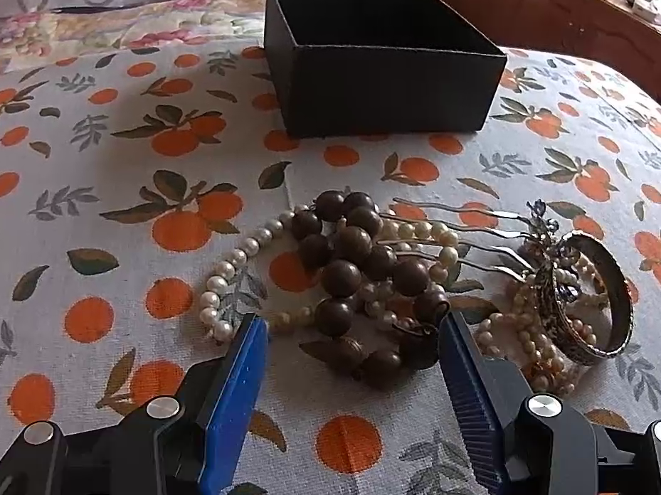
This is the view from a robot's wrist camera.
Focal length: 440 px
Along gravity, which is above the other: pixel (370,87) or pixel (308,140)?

It's pixel (370,87).

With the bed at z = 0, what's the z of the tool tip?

The tips are 2.9 cm up.

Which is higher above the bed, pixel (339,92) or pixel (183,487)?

It's pixel (183,487).

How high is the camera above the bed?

It's 14.4 cm up.

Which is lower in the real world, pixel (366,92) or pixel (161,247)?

It's pixel (161,247).

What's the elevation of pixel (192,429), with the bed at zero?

Its height is 6.2 cm.

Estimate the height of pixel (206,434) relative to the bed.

Its height is 6.5 cm.

